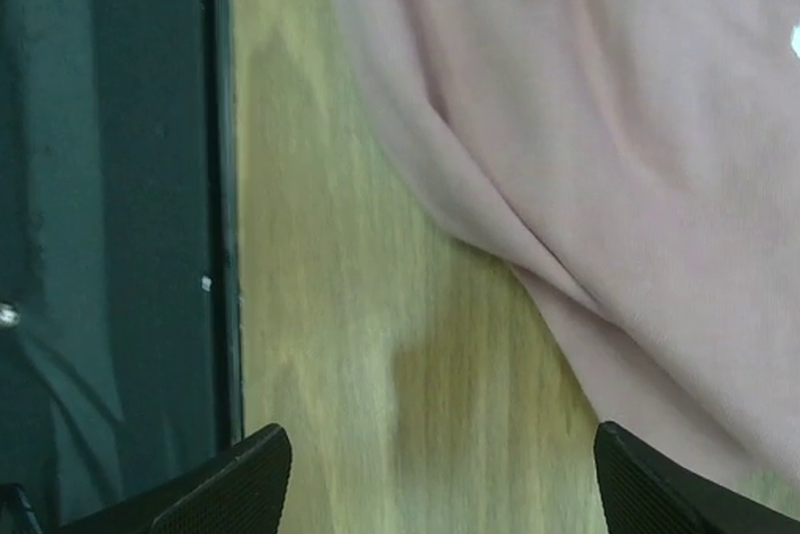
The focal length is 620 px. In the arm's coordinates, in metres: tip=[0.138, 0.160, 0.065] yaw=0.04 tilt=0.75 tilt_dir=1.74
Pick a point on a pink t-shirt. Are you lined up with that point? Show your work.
Pink t-shirt: pixel (706, 166)
Where the gripper would land if lowered straight down: (465, 395)
Offset right in the image ≈ 0.074 m
Offset up in the image ≈ 0.070 m
Image right, in the arm's axes = (cos(yaw), sin(yaw)) = (cos(0.04), sin(0.04)) = (0.999, 0.040)
Image up, in the arm's axes = (-sin(yaw), cos(yaw)) = (-0.040, 0.999)
Move = offset right * image right + offset up * image up = 0.074 * (0.999, 0.040) + 0.070 * (-0.040, 0.999) = (0.071, 0.073) m
Target = tip + move = (0.138, 0.160) + (0.071, 0.073) = (0.209, 0.233) m
Distance to move = sqrt(0.071^2 + 0.073^2) = 0.102 m
Lined up (within 0.02 m)? 0.102 >= 0.02, so no
